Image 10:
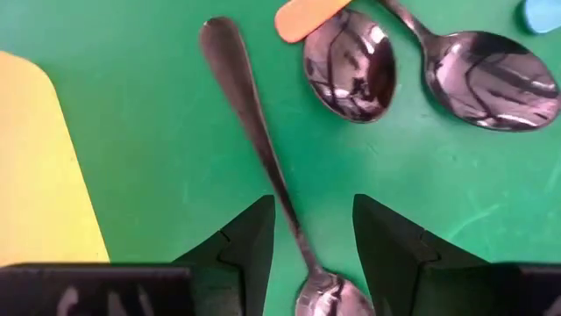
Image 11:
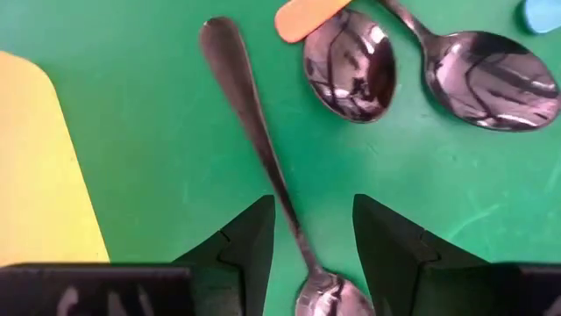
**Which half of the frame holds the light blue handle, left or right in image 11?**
right

